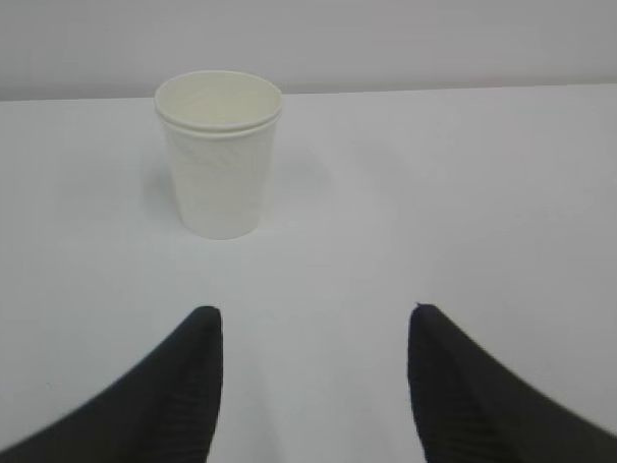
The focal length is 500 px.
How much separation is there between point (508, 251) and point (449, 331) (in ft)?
0.829

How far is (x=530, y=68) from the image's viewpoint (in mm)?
564

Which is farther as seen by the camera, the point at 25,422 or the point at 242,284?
the point at 242,284

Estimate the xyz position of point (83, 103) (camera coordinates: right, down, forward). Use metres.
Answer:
(-0.192, -0.110, 0.428)

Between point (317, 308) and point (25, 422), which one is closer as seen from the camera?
point (25, 422)

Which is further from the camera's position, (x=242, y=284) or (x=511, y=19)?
(x=511, y=19)

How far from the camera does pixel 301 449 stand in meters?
0.217

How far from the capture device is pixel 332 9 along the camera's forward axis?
17.80 inches

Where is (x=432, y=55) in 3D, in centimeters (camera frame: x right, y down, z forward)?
(12.8, -18.3, 51.6)

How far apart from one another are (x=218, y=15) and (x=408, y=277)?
11.18 inches

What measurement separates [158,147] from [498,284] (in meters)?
0.264

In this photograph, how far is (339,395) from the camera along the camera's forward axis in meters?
0.239

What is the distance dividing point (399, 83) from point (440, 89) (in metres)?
0.052

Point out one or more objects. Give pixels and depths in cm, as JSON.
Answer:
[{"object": "paper cup", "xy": [220, 152], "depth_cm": 26.5}]

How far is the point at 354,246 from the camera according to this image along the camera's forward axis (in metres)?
0.322

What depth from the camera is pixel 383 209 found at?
1.169 ft

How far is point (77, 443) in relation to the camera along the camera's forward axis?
68mm

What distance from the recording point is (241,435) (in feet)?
0.721
